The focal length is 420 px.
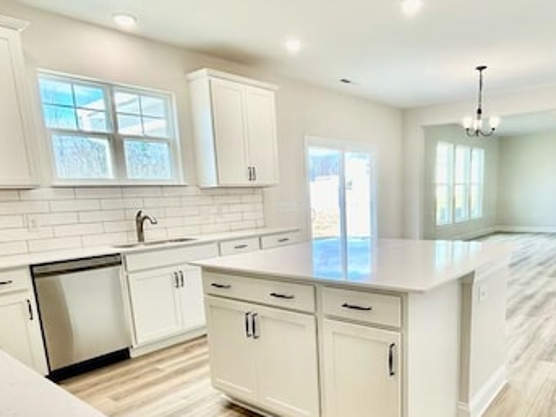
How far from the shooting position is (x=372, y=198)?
22.7ft

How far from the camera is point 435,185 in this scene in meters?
8.01

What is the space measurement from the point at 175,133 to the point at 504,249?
307 centimetres

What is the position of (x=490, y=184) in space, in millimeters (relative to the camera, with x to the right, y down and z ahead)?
(5629, -590, 10819)

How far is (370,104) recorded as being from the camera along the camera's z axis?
6863mm

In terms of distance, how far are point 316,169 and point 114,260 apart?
3378mm

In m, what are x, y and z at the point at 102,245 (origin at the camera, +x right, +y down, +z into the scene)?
(-1.42, 0.35, 3.69)

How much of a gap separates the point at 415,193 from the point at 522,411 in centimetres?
563

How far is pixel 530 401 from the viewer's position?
2200 millimetres

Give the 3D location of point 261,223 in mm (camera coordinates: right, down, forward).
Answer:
(-159, 214, 5073)

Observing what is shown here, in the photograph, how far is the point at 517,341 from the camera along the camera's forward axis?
3123 millimetres

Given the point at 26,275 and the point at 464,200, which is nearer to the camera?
the point at 26,275

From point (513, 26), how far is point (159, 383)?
4.13 metres

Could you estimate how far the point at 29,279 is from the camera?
293 centimetres

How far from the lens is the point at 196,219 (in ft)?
14.5

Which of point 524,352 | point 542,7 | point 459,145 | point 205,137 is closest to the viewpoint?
point 524,352

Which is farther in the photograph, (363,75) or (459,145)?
(459,145)

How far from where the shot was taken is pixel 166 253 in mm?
3590

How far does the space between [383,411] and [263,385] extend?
2.43 feet

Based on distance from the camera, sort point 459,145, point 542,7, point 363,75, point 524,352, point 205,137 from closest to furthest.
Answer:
point 524,352 < point 542,7 < point 205,137 < point 363,75 < point 459,145

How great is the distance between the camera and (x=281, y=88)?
5.38 meters

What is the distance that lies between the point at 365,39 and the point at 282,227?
2.13 m

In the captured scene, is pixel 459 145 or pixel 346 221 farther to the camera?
pixel 459 145
